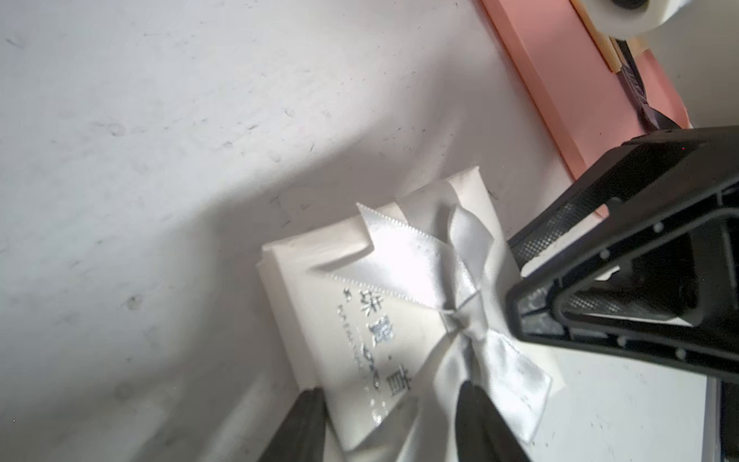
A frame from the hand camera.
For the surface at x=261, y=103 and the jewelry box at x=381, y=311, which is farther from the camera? surface at x=261, y=103
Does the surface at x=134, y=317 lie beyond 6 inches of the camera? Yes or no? No.
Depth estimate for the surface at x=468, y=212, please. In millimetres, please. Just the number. 115
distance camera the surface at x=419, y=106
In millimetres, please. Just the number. 183
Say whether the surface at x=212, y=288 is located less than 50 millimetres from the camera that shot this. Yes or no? No.
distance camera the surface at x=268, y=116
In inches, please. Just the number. 5.6
